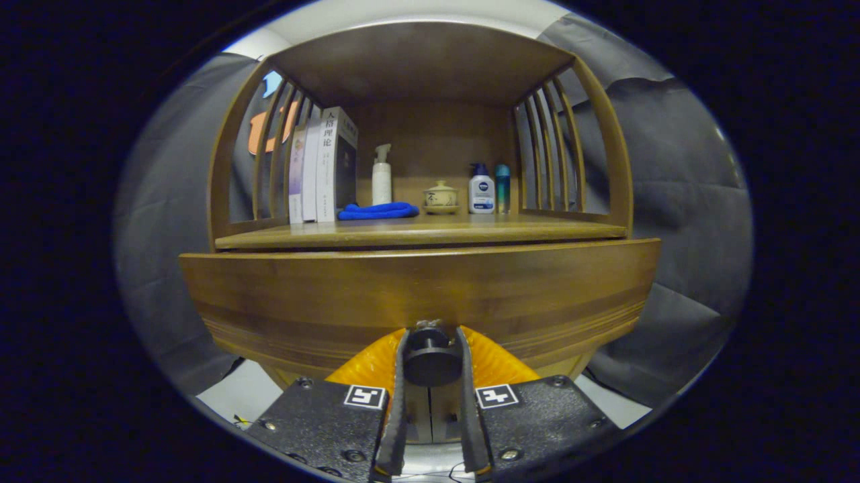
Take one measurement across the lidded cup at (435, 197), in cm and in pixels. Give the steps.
True span ≈ 7.3 cm
Edge pixels: (424, 197), (458, 197)
Span in pixels = 458 - 424 = 34 px
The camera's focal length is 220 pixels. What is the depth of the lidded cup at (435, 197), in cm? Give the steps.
Distance from the camera = focal length × true span / span in pixels = 220 × 7.3 / 34 = 47.2 cm
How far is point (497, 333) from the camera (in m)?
0.162
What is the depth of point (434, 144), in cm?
48.7
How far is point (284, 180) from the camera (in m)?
0.324
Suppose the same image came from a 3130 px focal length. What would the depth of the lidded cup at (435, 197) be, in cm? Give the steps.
Distance from the camera = focal length × true span / span in pixels = 3130 × 7.3 / 34 = 672.0 cm
